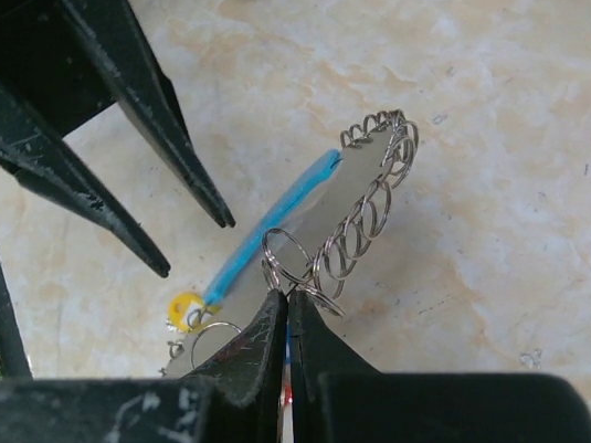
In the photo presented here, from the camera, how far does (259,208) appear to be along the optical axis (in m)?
0.284

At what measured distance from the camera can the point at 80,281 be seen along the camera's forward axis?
28.9 cm

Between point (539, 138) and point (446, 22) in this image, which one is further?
point (446, 22)

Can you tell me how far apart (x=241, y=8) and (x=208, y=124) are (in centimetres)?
10.7

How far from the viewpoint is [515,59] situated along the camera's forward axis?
0.288 meters

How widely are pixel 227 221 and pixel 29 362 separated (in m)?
0.216

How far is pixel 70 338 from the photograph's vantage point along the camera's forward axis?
27.6 centimetres

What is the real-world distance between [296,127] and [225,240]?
0.091 m

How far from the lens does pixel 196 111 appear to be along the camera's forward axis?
32.1cm

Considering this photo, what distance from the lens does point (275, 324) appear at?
4.23 inches

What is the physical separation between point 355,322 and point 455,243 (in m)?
0.075

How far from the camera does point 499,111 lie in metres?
0.277

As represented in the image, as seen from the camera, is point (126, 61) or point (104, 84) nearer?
point (126, 61)

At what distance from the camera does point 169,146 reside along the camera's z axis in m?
0.134

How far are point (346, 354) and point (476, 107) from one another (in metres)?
0.242

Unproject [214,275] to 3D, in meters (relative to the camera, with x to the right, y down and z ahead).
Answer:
(-0.051, 0.034, 0.272)

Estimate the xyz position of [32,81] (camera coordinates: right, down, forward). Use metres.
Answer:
(-0.091, -0.049, 0.152)

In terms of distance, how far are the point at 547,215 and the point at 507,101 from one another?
8.1cm

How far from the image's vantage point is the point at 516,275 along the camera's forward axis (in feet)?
0.784

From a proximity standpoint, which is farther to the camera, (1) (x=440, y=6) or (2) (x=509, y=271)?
(1) (x=440, y=6)

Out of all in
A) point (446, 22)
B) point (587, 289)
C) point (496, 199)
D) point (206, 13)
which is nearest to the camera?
point (587, 289)

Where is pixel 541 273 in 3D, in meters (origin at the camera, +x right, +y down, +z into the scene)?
(0.138, 0.029, 0.237)

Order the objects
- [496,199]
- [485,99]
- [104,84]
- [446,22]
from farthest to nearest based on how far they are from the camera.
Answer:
[446,22]
[485,99]
[496,199]
[104,84]
